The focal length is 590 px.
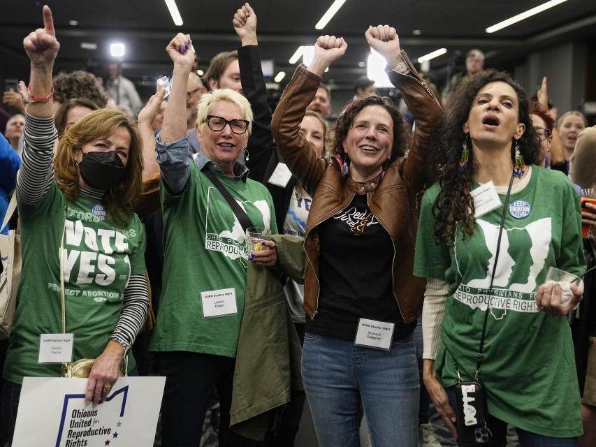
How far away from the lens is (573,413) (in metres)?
1.64

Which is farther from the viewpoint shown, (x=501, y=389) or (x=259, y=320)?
(x=259, y=320)

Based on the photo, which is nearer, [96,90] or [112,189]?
[112,189]

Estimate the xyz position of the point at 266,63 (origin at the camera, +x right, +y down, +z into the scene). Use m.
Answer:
(-0.50, -2.52, 9.27)

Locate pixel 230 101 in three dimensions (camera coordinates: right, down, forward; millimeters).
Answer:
(-262, -475, 2292)

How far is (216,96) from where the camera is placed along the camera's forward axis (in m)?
2.31

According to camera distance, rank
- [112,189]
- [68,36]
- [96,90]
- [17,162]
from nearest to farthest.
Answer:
1. [112,189]
2. [17,162]
3. [96,90]
4. [68,36]

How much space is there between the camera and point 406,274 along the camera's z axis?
1990 mm

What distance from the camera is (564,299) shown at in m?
1.57

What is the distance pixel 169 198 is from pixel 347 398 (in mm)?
943

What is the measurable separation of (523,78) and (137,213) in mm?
14373

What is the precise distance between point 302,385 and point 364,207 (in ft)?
2.50

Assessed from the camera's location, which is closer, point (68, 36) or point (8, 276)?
point (8, 276)

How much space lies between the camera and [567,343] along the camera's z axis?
1.71m

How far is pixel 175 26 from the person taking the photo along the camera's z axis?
40.8ft

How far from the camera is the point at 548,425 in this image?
5.34 ft

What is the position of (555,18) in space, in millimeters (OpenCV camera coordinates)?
(4833, -3856, 11189)

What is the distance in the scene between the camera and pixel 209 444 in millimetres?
3194

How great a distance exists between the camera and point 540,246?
1671mm

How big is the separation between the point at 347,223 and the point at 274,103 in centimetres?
127

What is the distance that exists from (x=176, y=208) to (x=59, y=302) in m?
0.54

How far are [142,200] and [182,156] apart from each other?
33 cm

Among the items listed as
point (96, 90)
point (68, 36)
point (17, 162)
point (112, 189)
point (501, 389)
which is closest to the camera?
point (501, 389)
